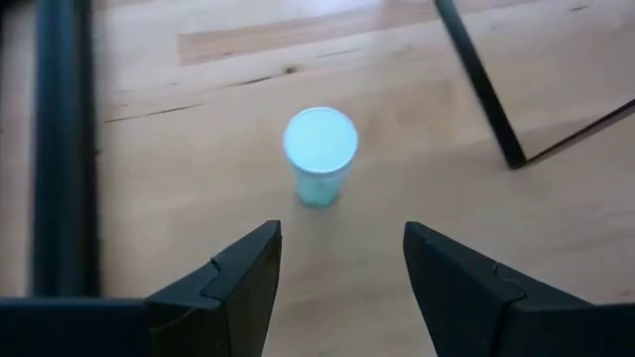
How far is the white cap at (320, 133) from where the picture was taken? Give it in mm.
115 millimeters

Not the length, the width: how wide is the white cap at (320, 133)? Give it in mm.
26 millimeters

